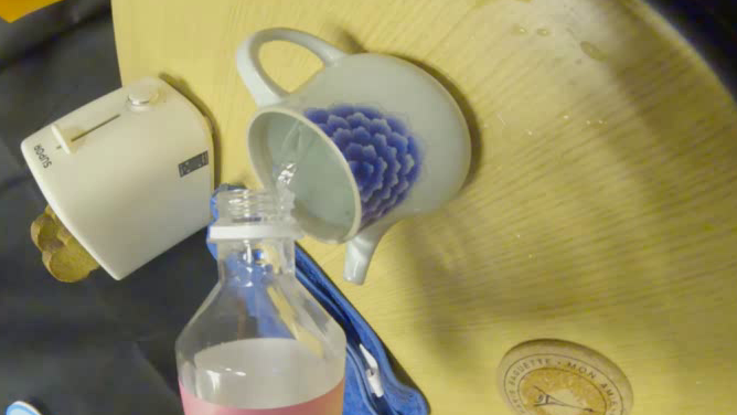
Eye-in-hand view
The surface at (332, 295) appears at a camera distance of 31 cm.
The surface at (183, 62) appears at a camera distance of 27 cm.
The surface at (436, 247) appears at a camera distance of 22 cm.
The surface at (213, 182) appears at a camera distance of 35 cm.
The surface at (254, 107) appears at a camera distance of 26 cm.
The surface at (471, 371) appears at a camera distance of 25 cm.
